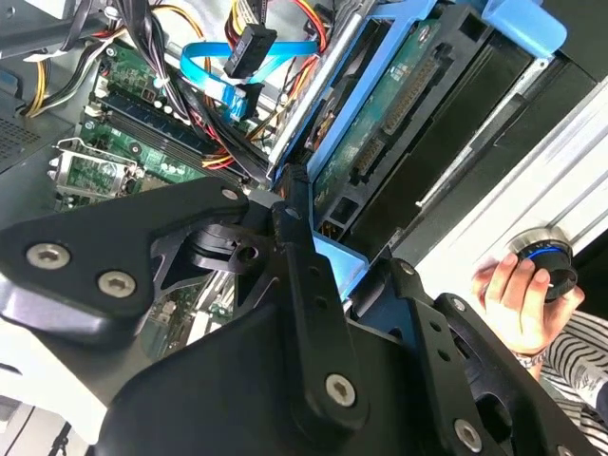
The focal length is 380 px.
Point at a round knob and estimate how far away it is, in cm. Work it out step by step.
Position in the image: (543, 259)
Edges: (527, 229), (570, 288)
Apparent span = √((570 − 527)² + (288 − 229)²) = 73 px
Real span ≈ 7.5 cm
Depth = focal length × real span ÷ apparent span = 380 × 7.5 ÷ 73 = 39.0 cm
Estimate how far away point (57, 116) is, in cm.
34.7
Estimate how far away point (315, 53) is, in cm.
23.7
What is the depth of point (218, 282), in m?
0.352
